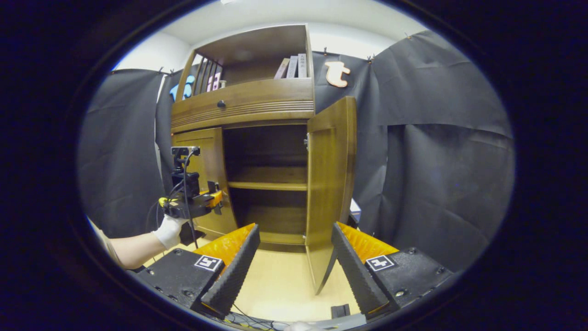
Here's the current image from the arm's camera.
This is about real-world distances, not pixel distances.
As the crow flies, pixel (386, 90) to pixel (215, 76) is 118.0 cm.
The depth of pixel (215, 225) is 53.4 cm.
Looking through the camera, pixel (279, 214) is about 74.0 cm away.
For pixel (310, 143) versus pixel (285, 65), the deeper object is pixel (285, 65).
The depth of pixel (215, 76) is 67.9 cm.
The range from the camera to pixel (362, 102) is 90.6 cm.
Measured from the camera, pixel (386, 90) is 74.7 cm away.
